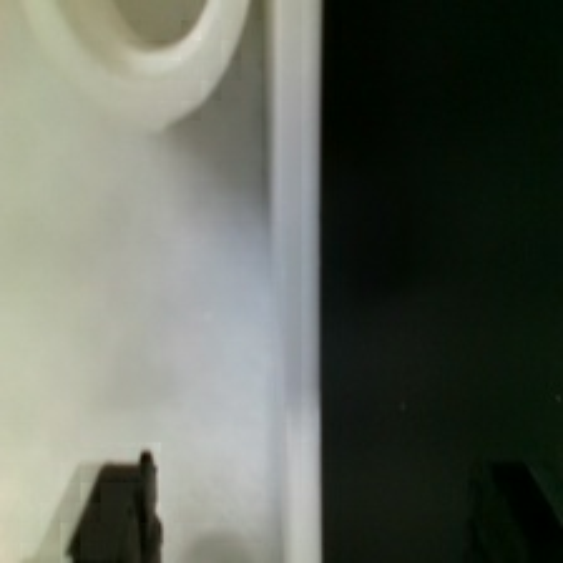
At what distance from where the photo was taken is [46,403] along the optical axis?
94mm

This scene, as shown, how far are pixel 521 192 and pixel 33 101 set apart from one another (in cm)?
11.5

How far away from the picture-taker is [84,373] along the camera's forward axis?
0.307 feet

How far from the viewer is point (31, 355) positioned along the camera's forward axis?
0.297 feet

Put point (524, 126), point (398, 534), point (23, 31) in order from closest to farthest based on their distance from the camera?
point (23, 31), point (524, 126), point (398, 534)

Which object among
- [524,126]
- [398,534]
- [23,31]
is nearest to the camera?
[23,31]

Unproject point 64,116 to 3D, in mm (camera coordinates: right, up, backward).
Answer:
(-45, 18, -80)

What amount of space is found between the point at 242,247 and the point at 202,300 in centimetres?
1.2

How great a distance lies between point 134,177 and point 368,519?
0.09 m

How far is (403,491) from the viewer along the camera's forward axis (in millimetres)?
119

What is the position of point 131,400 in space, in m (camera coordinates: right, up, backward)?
(-0.037, -0.017, -0.097)

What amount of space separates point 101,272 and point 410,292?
2.99 inches

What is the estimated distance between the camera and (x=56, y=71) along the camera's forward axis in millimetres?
78

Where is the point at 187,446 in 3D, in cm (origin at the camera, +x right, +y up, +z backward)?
(-2.5, -2.4, -10.2)

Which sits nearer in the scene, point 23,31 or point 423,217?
point 23,31

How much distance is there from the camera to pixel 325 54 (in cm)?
8.9

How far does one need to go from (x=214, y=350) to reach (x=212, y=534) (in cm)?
3.2

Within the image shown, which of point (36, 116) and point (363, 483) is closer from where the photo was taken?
point (36, 116)

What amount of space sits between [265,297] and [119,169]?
3.6 centimetres

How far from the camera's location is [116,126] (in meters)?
0.08

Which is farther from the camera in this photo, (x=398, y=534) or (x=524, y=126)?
(x=398, y=534)

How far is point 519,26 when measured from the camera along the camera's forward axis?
9.5 centimetres

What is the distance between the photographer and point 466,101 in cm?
9.7
